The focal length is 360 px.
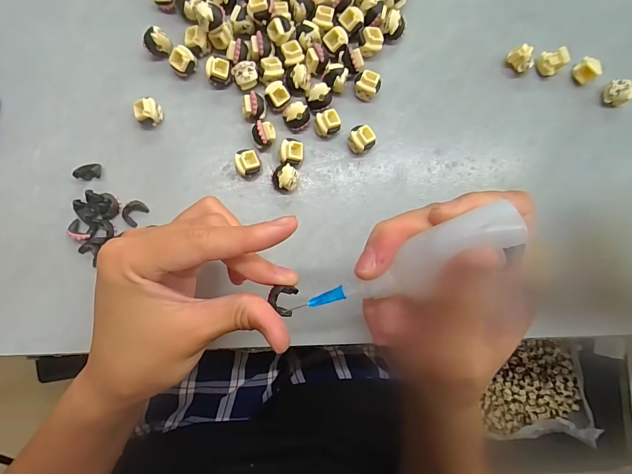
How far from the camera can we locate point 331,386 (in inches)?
14.80

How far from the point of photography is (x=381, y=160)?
241mm

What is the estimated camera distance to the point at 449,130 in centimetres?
24.4

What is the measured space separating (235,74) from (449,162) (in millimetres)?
149

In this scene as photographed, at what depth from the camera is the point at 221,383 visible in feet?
1.140

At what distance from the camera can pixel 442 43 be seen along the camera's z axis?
248mm

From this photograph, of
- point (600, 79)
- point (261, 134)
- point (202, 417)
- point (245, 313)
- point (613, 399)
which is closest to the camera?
point (245, 313)

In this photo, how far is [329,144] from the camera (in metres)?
0.239

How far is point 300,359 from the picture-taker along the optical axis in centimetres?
39.4

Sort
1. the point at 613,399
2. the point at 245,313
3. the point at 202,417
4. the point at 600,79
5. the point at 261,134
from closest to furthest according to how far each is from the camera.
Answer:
the point at 245,313 < the point at 261,134 < the point at 600,79 < the point at 202,417 < the point at 613,399

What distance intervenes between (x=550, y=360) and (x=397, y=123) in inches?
34.38

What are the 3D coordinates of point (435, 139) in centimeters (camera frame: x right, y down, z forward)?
(7.9, -6.4, 24.3)

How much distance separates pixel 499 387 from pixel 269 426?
0.688 metres

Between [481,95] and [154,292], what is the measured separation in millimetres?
235

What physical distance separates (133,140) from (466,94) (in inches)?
8.72

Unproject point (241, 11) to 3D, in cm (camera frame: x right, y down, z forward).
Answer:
(-4.7, -14.2, 22.5)

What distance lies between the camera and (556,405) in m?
0.861

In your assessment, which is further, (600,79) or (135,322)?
(600,79)

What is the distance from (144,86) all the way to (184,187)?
0.235ft

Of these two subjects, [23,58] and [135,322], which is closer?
[135,322]

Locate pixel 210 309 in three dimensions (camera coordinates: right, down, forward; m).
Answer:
(-0.050, 0.034, 0.170)

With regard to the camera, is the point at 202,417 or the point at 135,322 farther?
the point at 202,417

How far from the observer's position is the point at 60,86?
23.1 cm
